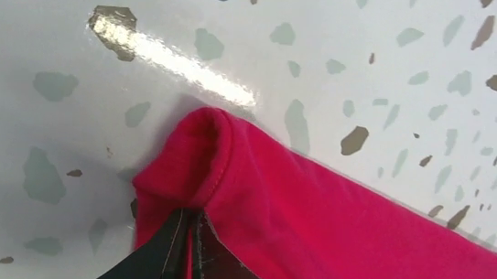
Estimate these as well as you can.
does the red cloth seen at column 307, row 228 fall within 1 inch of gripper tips No
